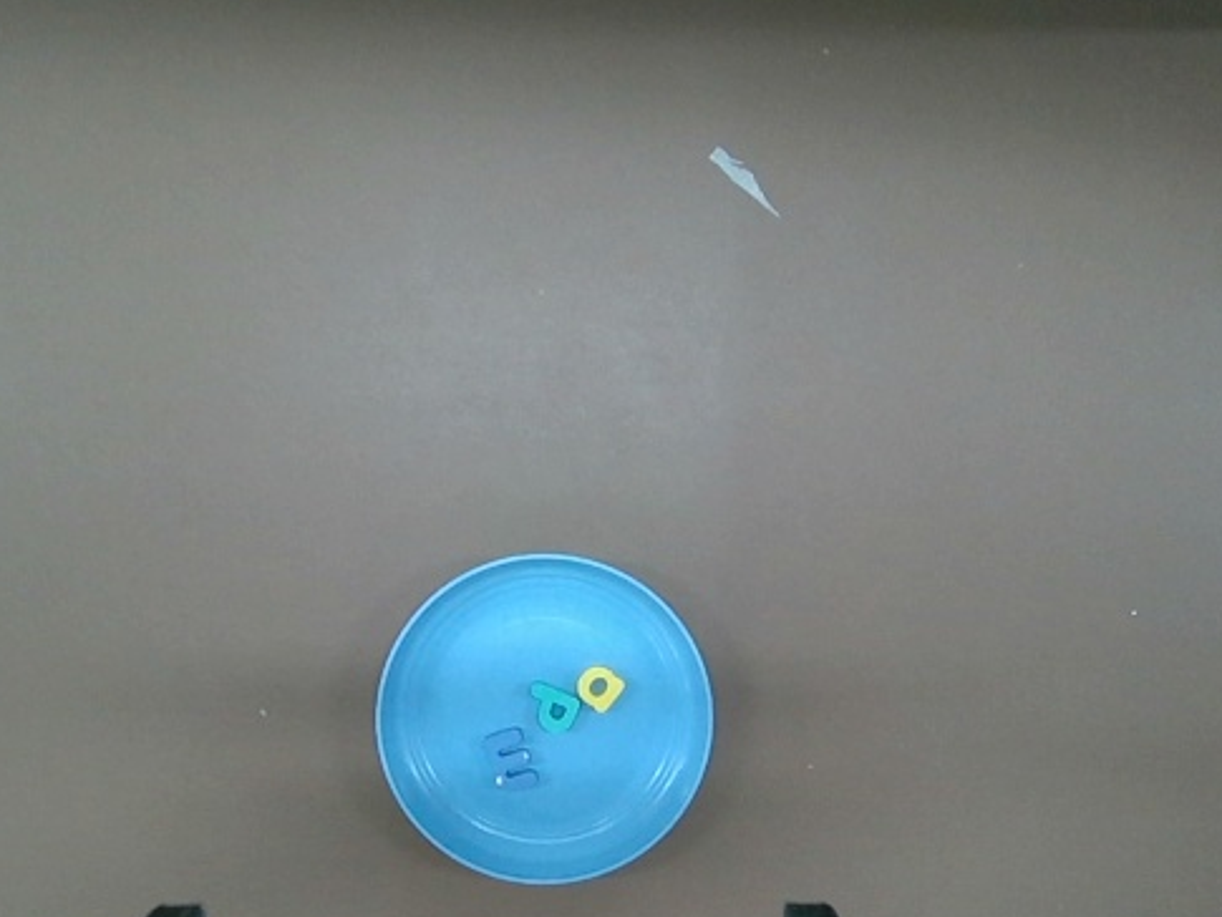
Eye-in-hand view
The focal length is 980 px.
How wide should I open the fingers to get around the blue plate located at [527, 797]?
19.6 centimetres
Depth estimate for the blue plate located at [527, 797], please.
58.9 centimetres
